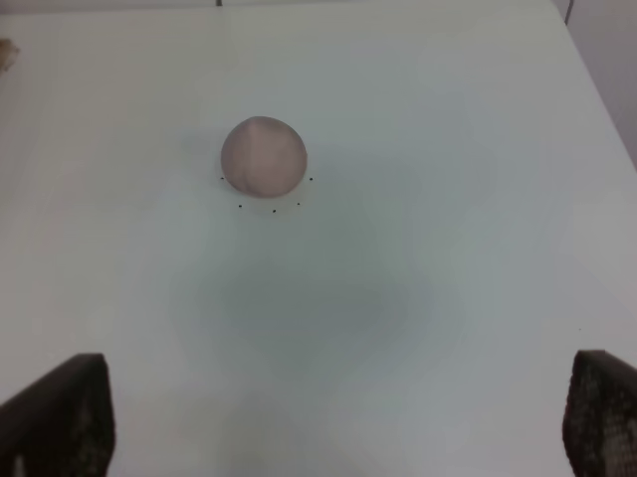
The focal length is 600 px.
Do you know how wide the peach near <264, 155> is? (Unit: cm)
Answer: 6.6 centimeters
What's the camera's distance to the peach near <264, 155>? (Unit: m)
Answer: 0.449 meters
